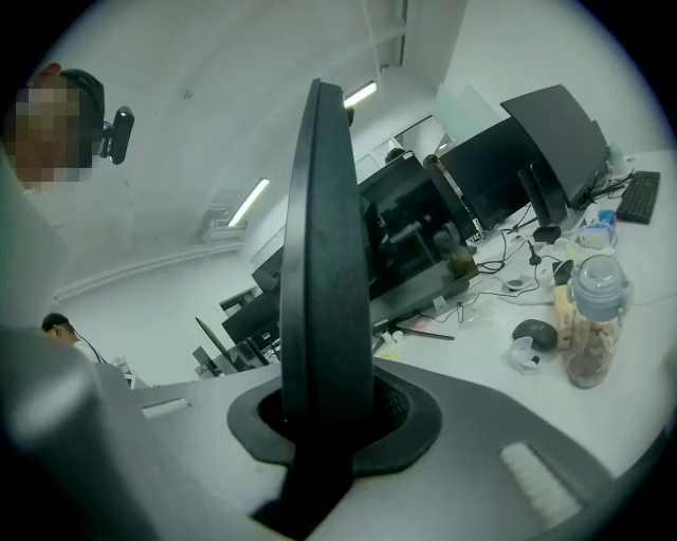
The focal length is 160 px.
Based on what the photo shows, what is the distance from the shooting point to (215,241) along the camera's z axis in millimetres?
2866

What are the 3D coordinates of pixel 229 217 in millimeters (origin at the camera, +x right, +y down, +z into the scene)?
(-2260, -1129, 2792)

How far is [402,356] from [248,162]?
11.675 ft

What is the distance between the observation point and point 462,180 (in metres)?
0.520

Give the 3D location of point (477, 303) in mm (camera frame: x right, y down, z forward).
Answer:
(407, 93, 380)

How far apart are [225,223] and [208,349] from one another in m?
2.445

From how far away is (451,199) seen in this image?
0.585 metres

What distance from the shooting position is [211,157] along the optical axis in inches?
71.25

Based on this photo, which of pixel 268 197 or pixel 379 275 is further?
pixel 268 197

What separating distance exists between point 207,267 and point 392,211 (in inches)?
151.18

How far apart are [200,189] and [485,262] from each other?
369.3cm

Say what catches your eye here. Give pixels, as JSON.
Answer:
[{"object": "mouse", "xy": [535, 335]}, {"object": "bottle", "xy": [593, 317]}, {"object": "keyboard", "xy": [638, 198]}]

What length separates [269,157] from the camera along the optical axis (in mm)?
2622

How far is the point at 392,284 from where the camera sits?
0.421m

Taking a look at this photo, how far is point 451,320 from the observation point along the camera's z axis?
0.406 metres

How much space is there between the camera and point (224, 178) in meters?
2.296

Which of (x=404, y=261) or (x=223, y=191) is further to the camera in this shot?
(x=223, y=191)

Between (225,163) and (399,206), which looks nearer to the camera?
(399,206)
